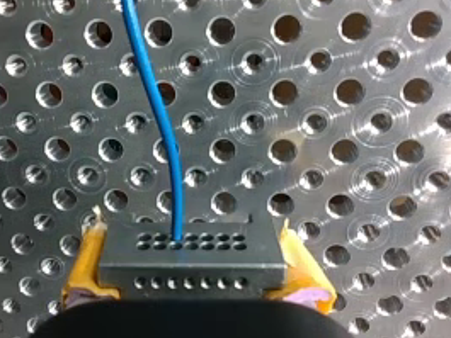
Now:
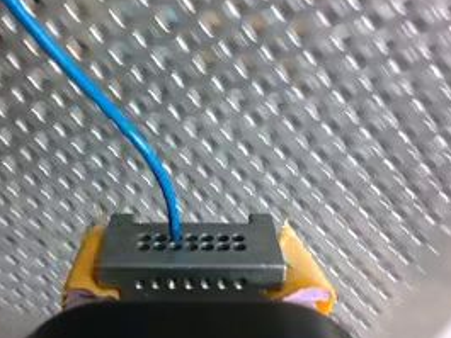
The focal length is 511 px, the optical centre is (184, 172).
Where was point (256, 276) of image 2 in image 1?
moved
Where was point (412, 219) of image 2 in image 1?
out of view
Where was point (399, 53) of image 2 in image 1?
out of view
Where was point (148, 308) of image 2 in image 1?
on the gripper
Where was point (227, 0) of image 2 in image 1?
out of view
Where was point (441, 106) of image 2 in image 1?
out of view
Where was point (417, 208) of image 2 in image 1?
out of view
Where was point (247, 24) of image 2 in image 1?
out of view
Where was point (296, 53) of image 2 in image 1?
out of view
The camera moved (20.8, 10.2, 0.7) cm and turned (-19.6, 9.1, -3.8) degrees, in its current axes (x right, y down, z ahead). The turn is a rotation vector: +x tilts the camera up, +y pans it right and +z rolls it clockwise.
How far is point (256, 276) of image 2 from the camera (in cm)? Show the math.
In image 1: it moved, so can't triangulate
Depth by eye ≈ 12.1 cm
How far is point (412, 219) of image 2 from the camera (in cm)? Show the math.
In image 1: out of view, so can't triangulate
Depth by eye ≈ 31.2 cm
